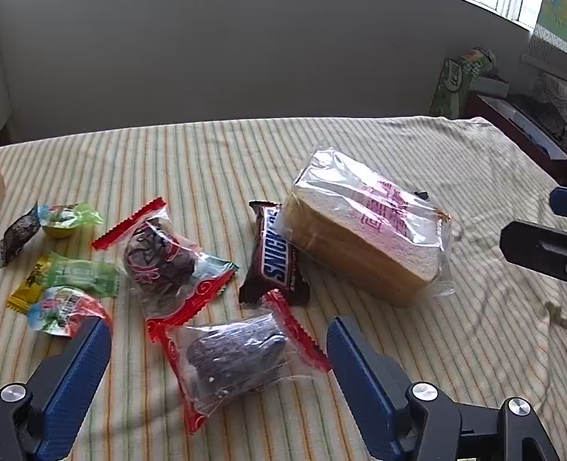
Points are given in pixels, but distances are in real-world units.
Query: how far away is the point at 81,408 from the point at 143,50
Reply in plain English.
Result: The segment joining the point at 143,50 and the point at 81,408 has a length of 72 cm.
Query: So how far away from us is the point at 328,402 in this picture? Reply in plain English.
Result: In this image, the depth of the point at 328,402 is roughly 16 cm.
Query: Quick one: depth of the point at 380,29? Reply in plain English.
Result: Looking through the camera, the point at 380,29 is about 75 cm away.
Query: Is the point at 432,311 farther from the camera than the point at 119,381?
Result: yep
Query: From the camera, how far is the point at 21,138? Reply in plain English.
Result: The point at 21,138 sits 63 cm from the camera.
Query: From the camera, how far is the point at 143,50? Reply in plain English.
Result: The range from the camera to the point at 143,50 is 62 cm.
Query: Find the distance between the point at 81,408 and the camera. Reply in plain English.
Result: The point at 81,408 has a depth from the camera of 7 cm.
